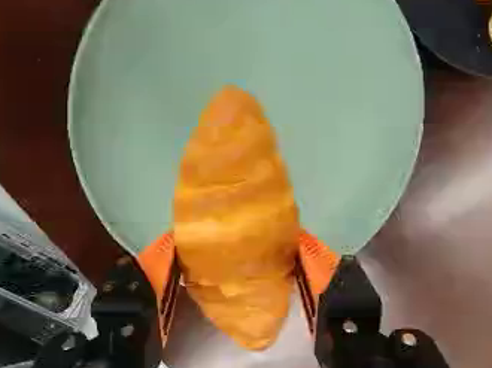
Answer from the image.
If I'm looking through this camera, how far away is the green plate, in cm?
=> Approx. 26.2 centimetres
the croissant, width
Use cm.
=> Approx. 5.9 centimetres
length the croissant please
Use cm.
=> Approx. 11.6 centimetres
How far does the croissant lie from the point of view of this shot, in cm?
=> Approx. 15.9 centimetres
